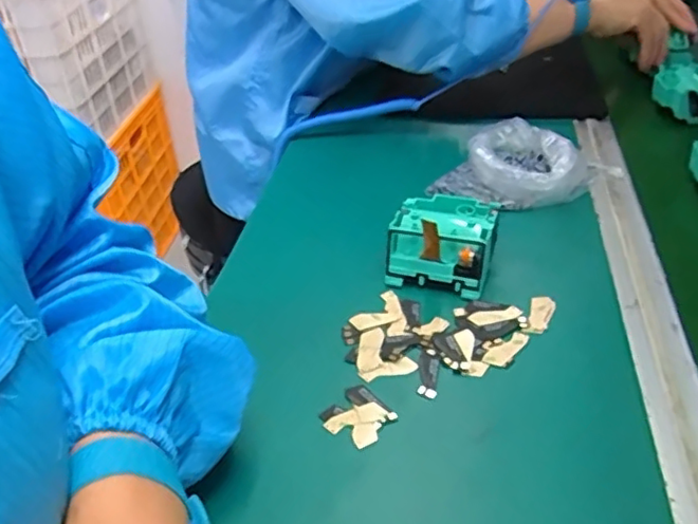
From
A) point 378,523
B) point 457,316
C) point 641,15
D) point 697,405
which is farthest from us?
point 641,15

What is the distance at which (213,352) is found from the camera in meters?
0.32

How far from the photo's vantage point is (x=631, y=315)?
17.47 inches

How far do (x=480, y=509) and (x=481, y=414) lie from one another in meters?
0.06

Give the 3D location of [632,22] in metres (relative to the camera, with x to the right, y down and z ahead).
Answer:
(0.313, -0.264, 0.705)

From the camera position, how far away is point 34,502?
8.74 inches

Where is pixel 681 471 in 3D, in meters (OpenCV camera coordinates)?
(0.177, 0.112, 0.340)

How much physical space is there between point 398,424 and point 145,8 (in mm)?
1566

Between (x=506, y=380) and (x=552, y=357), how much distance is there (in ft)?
0.13

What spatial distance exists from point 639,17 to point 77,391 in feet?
2.25

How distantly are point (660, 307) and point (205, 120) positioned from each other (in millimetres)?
559

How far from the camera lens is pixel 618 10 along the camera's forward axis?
2.357ft

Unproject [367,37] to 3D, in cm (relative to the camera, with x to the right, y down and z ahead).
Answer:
(1.9, -22.5, 64.1)

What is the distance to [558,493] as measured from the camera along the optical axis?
34.0 centimetres

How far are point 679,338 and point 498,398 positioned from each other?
0.13m

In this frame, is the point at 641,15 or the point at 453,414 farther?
the point at 641,15

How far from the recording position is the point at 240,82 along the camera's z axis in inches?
29.13

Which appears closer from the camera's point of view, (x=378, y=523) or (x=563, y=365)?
(x=378, y=523)

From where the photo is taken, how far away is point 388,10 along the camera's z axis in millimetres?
613

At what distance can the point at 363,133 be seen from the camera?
70.8cm

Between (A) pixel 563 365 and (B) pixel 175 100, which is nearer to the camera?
(A) pixel 563 365

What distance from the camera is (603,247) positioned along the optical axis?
52.0 cm

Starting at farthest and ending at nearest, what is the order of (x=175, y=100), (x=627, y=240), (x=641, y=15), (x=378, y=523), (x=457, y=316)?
(x=175, y=100) > (x=641, y=15) > (x=627, y=240) > (x=457, y=316) > (x=378, y=523)
